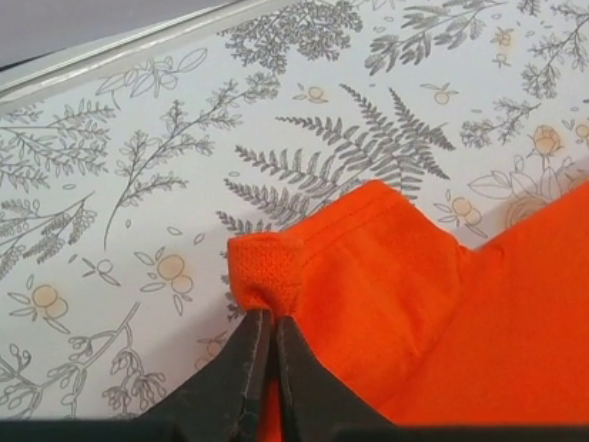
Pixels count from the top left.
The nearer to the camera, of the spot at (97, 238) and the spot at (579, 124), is the spot at (97, 238).
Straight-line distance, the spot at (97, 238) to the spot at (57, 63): ten centimetres.
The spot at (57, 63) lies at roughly twenty-nine centimetres from the camera.
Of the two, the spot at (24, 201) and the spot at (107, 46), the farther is the spot at (107, 46).
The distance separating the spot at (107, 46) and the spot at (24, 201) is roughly ten centimetres.
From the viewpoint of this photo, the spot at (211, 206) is twenty-eight centimetres away.
